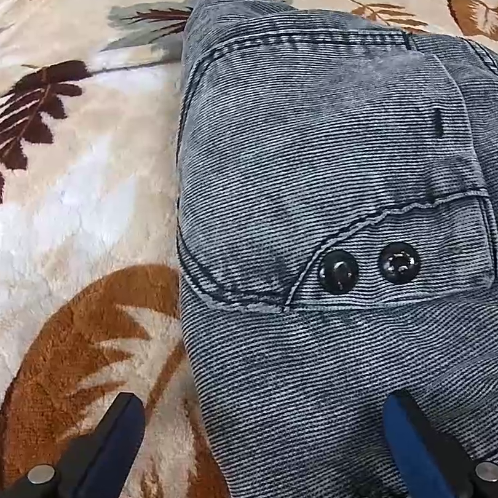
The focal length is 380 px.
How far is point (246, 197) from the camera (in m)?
0.116
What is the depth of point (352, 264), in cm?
11.6
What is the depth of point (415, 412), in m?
0.096
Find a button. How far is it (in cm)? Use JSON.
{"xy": [400, 259], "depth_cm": 11.5}
